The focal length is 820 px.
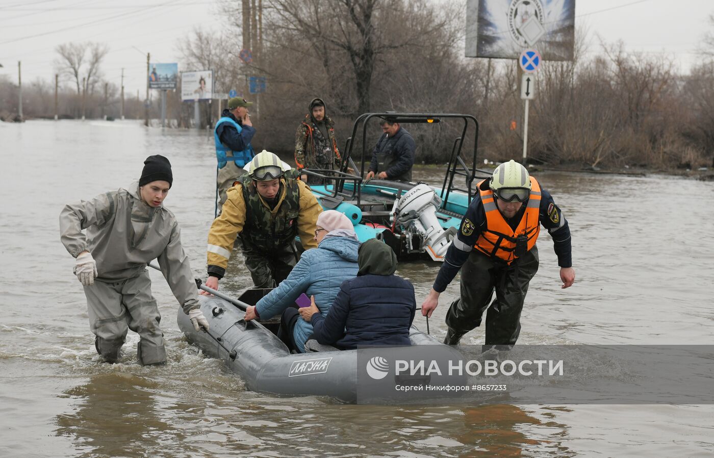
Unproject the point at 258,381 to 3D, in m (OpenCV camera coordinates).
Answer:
(-0.65, 1.01, 5.46)

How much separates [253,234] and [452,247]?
6.97 feet

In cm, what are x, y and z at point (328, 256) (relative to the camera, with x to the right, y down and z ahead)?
(-20, 19, 559)

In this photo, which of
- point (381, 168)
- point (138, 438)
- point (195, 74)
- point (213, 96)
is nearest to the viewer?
point (138, 438)

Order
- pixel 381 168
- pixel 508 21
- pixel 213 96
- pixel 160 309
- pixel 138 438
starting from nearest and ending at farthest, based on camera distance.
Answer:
pixel 138 438, pixel 160 309, pixel 381 168, pixel 508 21, pixel 213 96

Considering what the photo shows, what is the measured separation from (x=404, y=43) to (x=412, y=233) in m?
20.0

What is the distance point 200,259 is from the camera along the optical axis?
1086 centimetres

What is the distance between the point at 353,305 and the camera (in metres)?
5.04

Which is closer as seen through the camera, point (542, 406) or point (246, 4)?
point (542, 406)

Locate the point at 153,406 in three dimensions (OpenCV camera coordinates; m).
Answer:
(-1.31, 1.14, 5.32)

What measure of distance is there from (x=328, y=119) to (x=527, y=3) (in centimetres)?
1981

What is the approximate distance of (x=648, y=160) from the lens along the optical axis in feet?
87.5

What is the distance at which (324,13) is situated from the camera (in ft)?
92.4

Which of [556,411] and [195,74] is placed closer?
[556,411]

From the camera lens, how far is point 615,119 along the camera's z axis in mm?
27062

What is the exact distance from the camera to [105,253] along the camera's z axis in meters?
5.52

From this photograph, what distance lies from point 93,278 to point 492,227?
263cm

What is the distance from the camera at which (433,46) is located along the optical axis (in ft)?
98.2

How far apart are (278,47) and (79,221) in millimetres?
25472

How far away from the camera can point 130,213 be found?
18.1 ft

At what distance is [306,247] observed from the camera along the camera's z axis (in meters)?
7.24

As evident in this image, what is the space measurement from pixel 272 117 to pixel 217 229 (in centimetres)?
2567

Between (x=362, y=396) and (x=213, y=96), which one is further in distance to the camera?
(x=213, y=96)
